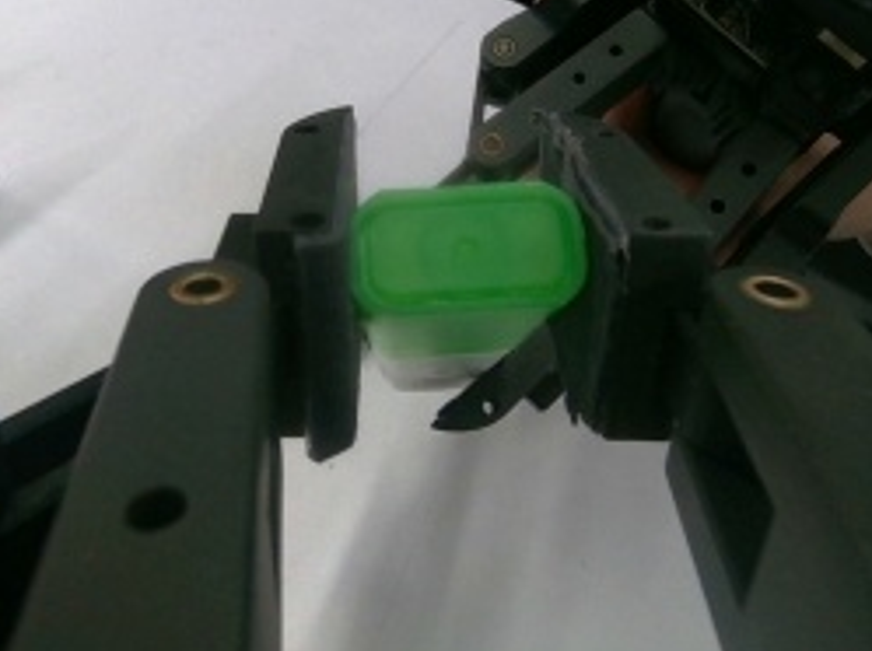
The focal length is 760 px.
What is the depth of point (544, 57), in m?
0.166
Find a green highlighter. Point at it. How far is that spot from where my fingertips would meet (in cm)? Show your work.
Where the fingertips would meet: at (429, 215), depth ≈ 10.8 cm
Green highlighter: at (471, 250), depth ≈ 8.9 cm
Ahead = object depth - fingertip depth = 8.9 - 10.8 = -1.9 cm
Right of the fingertips ≈ 0.4 cm
Down from the fingertips ≈ 0.5 cm
Distance = sqrt(ahead^2 + right^2 + down^2) = sqrt((-1.9)^2 + 0.4^2 + 0.5^2) = 2.0 cm
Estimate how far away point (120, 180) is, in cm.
27.6
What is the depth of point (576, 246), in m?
0.090
